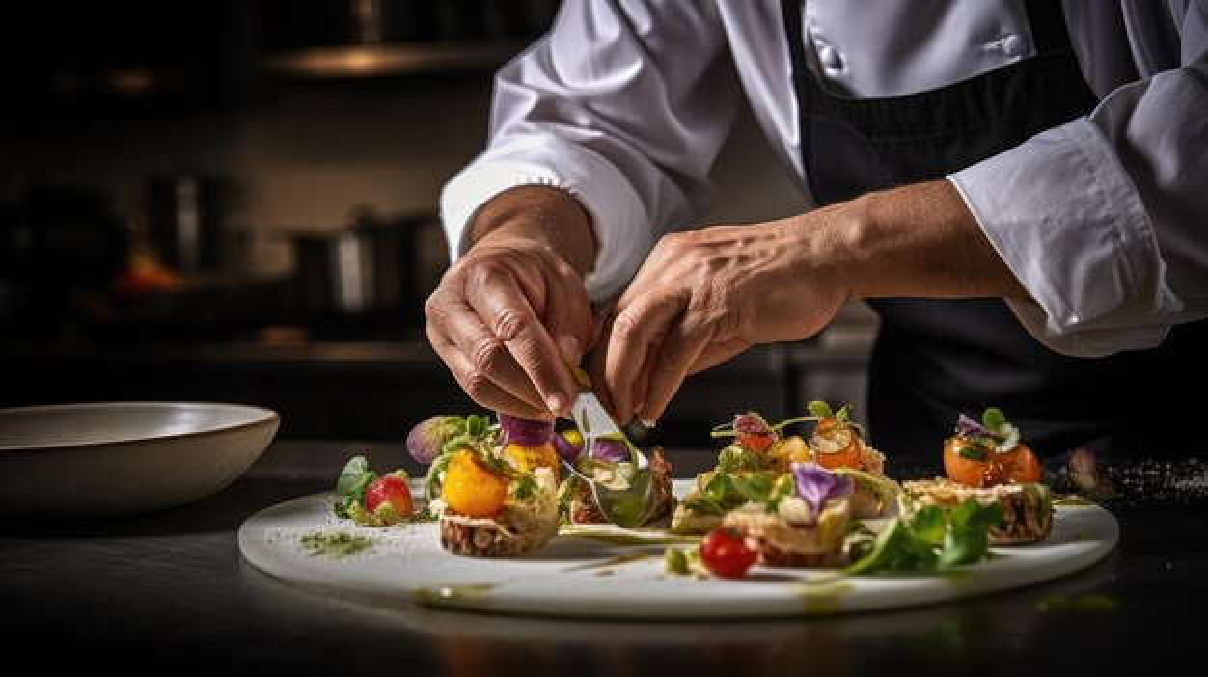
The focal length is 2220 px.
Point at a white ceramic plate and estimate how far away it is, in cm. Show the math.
Location: (626, 573)
Edges: (247, 558), (1097, 558)
Size in pixels = 1097 - 247 = 850 px
Physical size ~ 46.5 cm
Depth = focal length * physical size / size in pixels = 2220 * 46.5 / 850 = 121.4 cm
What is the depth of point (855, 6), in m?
1.747
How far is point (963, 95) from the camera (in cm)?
172.9
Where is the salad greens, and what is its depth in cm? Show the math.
Location: (927, 539)
Edges: (846, 569), (1002, 517)
Size in pixels = sqrt((1002 - 846)**2 + (569 - 517)**2) = 164 px
Physical size ~ 9.0 cm
Depth = focal length * physical size / size in pixels = 2220 * 9.0 / 164 = 121.8 cm
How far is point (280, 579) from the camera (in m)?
1.243
